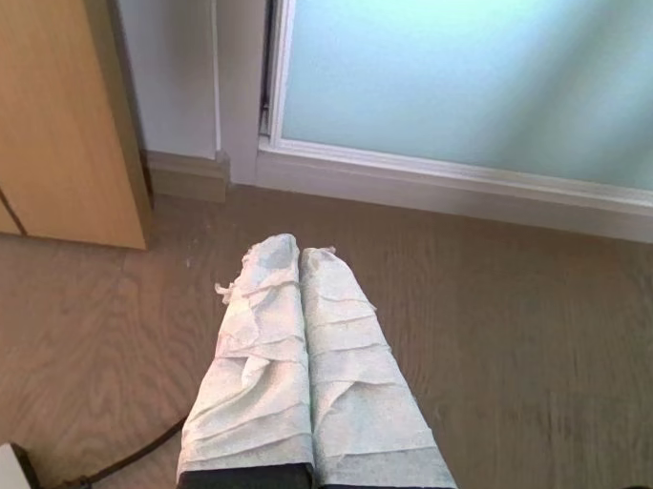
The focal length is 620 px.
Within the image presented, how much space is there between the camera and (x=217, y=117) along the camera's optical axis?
2.340 feet

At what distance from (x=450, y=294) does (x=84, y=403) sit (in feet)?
1.521

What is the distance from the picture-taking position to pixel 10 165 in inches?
23.48

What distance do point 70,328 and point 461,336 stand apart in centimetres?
47.4

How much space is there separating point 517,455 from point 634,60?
0.425m

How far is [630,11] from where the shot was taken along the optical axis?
1.964 ft

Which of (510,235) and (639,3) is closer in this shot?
(639,3)

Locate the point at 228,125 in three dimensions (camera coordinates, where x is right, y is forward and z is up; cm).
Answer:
(-11.6, 72.9, 14.0)

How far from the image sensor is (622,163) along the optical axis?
77.7cm

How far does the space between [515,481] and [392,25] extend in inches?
19.77

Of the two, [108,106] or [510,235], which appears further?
[510,235]

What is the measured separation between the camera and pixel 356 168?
2.636ft

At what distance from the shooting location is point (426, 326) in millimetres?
776

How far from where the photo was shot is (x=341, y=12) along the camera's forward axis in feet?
2.017

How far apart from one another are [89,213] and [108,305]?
0.123m

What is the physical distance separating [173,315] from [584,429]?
49.7cm

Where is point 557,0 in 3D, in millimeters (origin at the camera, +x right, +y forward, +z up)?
(199, 592, 214)

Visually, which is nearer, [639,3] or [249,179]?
[639,3]

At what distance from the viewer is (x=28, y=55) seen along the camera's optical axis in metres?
0.469

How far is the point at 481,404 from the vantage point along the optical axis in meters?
0.739

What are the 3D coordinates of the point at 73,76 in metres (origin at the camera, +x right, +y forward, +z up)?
(-0.206, 0.488, 0.138)
